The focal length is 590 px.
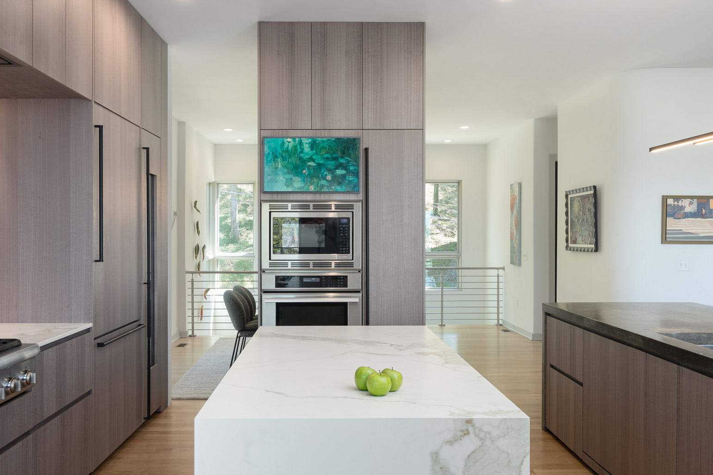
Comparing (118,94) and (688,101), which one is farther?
(688,101)

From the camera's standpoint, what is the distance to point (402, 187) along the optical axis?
3.96 m

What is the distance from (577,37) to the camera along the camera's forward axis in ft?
13.9

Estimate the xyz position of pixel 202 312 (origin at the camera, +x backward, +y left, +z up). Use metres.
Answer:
(-8.28, 2.15, -1.05)

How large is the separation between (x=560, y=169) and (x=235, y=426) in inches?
224

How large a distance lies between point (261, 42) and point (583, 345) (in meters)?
2.78

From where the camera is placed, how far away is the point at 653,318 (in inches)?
127

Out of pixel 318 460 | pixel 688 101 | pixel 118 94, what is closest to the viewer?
pixel 318 460

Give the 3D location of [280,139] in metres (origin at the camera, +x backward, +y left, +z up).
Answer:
(-3.90, 0.50, 0.65)

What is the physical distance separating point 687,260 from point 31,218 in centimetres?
496

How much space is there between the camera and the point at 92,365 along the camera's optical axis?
306cm

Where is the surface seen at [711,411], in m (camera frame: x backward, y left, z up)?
(-2.17, -1.29, -0.64)

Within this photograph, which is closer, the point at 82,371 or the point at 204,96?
the point at 82,371

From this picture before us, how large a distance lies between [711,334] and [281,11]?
302cm

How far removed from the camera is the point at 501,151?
8832 mm

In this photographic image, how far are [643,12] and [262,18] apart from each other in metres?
2.44

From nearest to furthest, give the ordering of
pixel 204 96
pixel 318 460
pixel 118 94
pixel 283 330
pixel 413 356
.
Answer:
pixel 318 460 → pixel 413 356 → pixel 283 330 → pixel 118 94 → pixel 204 96

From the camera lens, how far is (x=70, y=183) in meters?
2.97

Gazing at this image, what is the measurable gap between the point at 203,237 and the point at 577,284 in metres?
5.11

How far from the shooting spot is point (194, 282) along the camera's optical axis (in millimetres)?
7909

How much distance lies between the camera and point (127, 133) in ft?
11.8

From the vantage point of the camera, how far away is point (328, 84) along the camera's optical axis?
3929 millimetres

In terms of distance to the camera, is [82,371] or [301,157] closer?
[82,371]
